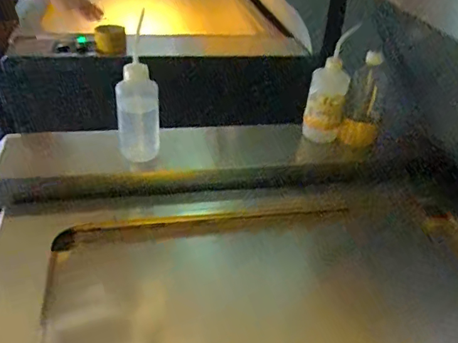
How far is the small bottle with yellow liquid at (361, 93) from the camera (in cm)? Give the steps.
Edges: (369, 49), (355, 148)
Real size ≈ 20.6 cm
Size in pixels = √((369 − 355)² + (148 − 49)²) = 100 px
Focal length ≈ 480 px
Depth = focal length × real size / size in pixels = 480 × 20.6 / 100 = 98.9 cm
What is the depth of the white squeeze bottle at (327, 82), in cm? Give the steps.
Edges: (348, 29), (321, 143)
Real size ≈ 24.8 cm
Size in pixels = √((348 − 321)² + (143 − 29)²) = 117 px
Depth = focal length × real size / size in pixels = 480 × 24.8 / 117 = 101.7 cm
